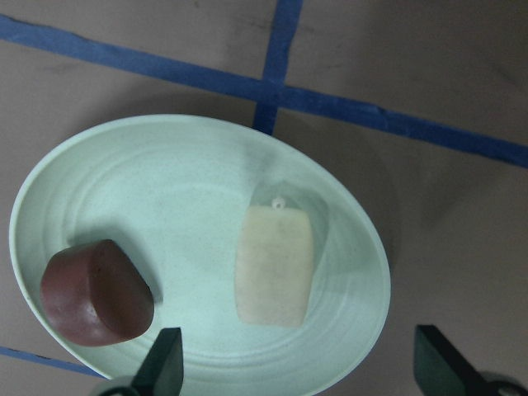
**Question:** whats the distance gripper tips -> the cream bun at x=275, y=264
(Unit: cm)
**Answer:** about 3.1 centimetres

